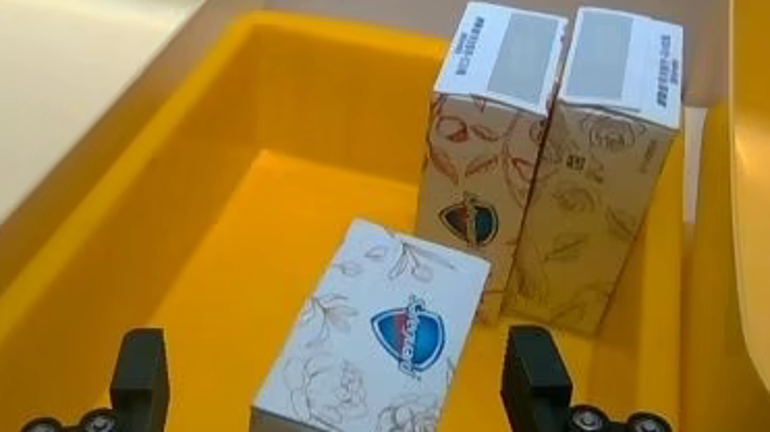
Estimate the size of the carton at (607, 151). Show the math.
True size ≈ 11.3 cm
Edge pixels: (561, 327), (642, 18)
Apparent size = sqrt((642 - 561)^2 + (327 - 18)^2) = 319 px
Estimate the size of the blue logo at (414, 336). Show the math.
True size ≈ 1.5 cm
Edge pixels: (395, 307), (433, 364)
Apparent size = sqrt((433 - 395)^2 + (364 - 307)^2) = 69 px
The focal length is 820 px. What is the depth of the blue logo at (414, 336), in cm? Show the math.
Depth = focal length * true size / apparent size = 820 * 1.5 / 69 = 17.8 cm
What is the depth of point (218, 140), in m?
0.33
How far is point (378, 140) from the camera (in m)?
0.36
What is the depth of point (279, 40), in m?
0.34
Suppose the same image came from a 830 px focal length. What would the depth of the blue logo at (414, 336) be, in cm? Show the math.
Depth = focal length * true size / apparent size = 830 * 1.5 / 69 = 18.0 cm
